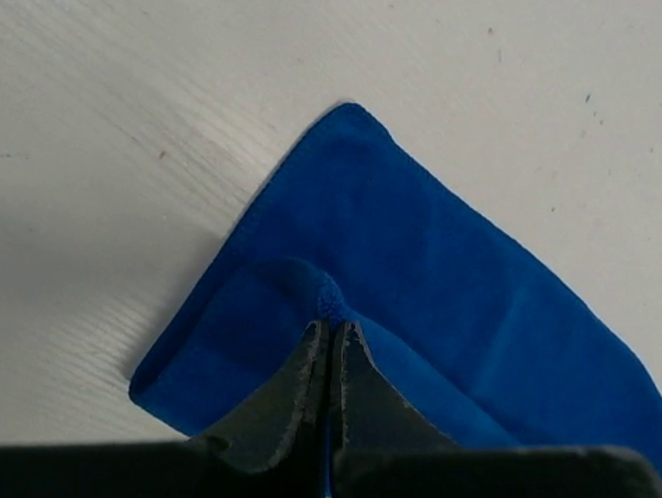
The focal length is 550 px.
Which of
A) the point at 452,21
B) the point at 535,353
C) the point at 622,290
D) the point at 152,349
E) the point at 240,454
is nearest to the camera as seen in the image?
the point at 240,454

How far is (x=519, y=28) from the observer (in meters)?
0.253

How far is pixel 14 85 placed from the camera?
17.1 cm

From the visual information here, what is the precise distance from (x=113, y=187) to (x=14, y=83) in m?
0.042

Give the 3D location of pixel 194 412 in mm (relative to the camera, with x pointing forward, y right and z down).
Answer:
(213, -52, 63)

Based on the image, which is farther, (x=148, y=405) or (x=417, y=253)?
(x=417, y=253)

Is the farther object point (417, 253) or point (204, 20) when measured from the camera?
point (417, 253)

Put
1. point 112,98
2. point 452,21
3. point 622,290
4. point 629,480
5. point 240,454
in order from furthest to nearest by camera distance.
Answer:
point 622,290, point 452,21, point 112,98, point 240,454, point 629,480

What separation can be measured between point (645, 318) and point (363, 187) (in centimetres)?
24.0

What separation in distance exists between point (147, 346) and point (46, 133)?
3.19 inches

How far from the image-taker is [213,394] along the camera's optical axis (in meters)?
0.215

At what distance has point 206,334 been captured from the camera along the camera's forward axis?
211 millimetres

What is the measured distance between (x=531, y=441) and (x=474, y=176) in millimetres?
167

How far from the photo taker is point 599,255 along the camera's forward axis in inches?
12.34

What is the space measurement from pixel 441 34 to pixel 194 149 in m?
0.120

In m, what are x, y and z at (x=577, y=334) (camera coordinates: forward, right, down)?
(0.315, 0.147, 0.051)

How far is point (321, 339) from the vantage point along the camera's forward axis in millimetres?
125

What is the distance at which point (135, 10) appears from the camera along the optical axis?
181mm

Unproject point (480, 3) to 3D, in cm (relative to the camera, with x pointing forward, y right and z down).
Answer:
(24.1, 6.8, -11.2)

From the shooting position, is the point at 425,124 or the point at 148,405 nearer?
the point at 148,405

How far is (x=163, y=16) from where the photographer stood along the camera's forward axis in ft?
0.607

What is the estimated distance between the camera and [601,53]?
28.2 centimetres

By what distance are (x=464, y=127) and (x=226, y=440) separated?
0.209m
